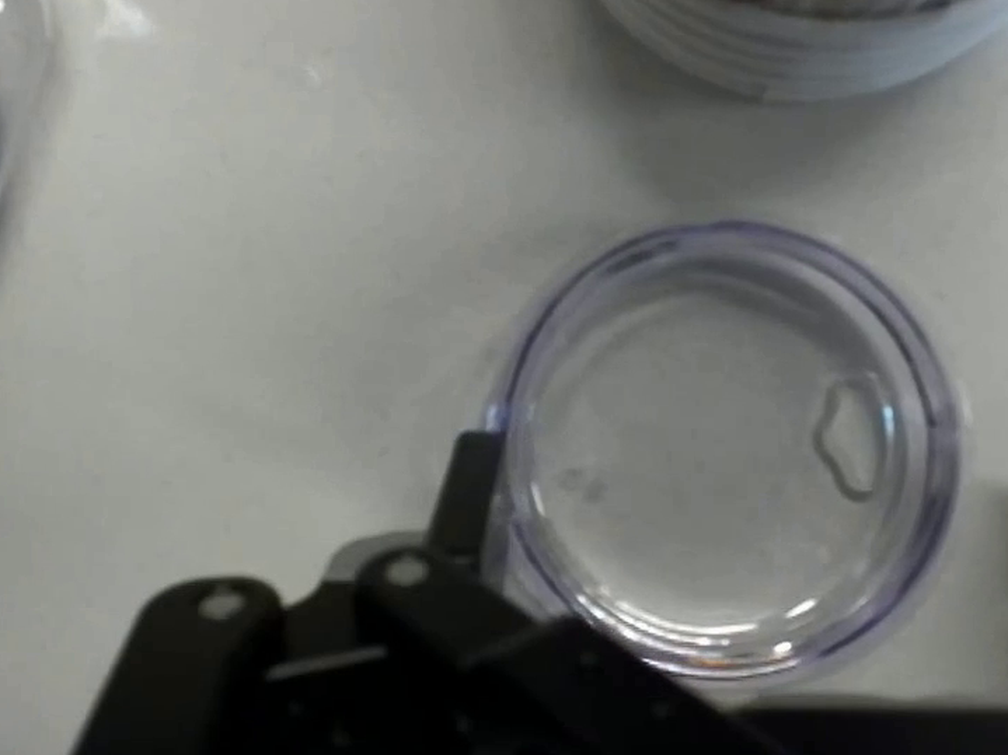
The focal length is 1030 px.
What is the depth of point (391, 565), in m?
0.115
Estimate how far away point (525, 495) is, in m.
0.174
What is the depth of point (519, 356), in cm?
17.5
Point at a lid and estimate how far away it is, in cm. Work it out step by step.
Pixel: (725, 411)
Edges: (517, 346), (937, 550)
Size in the image = sqrt((937 - 517)^2 + (550 - 346)^2) = 467 px
Actual size: about 7.9 cm
Distance from the camera = focal length * actual size / size in the image = 1030 * 7.9 / 467 = 17.4 cm
